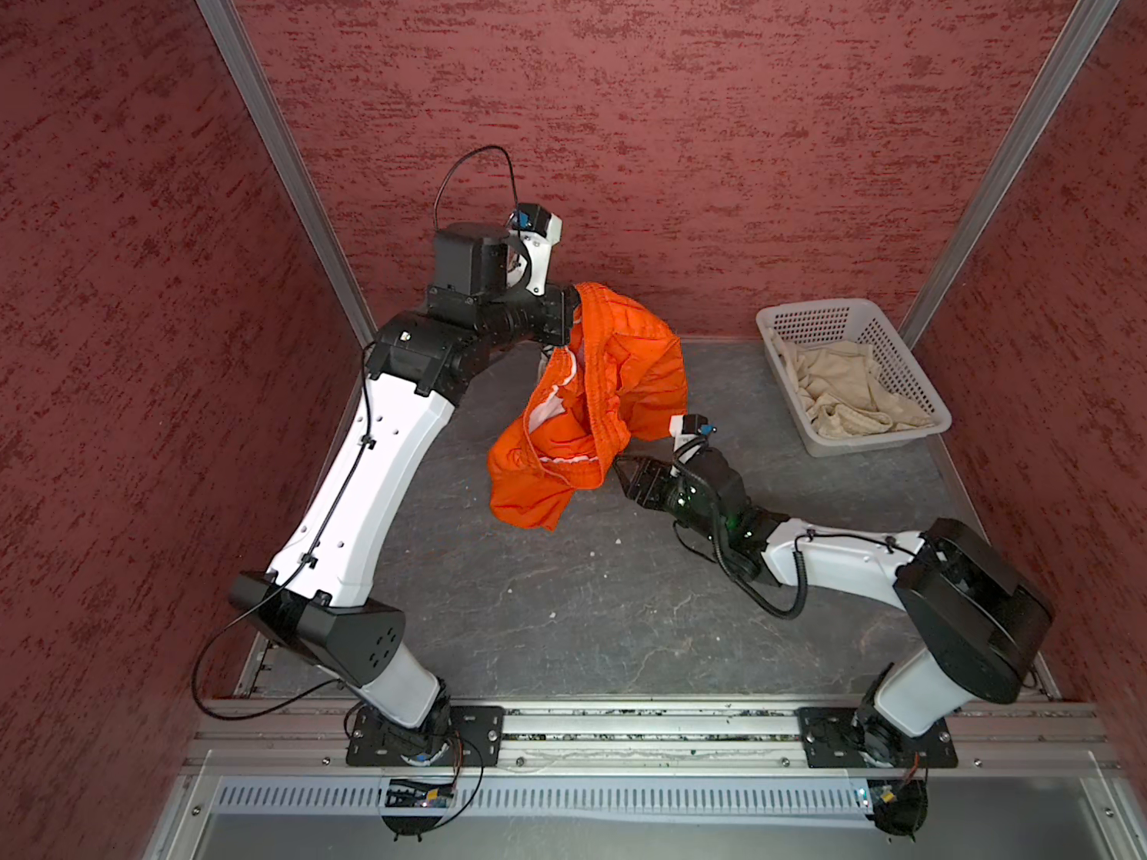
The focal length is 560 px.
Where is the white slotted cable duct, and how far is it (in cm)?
(366, 799), 71.1 cm
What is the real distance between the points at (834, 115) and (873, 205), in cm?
20.3
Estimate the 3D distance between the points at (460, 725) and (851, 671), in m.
0.560
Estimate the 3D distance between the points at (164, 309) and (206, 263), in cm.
10.4
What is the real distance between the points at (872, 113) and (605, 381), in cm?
61.0
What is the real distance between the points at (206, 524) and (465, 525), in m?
0.363
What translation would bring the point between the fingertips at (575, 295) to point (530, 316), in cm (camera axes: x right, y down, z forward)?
-4.0, 4.2, -11.3
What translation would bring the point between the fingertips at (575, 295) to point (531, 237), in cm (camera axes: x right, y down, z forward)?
-3.9, -4.1, -11.4
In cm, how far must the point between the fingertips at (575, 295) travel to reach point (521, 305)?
13.4
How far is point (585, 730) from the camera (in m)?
0.773
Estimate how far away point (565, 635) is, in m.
0.842
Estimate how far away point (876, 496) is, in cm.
100.5
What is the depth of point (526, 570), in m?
0.904
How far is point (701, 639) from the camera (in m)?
0.840
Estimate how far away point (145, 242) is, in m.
0.668
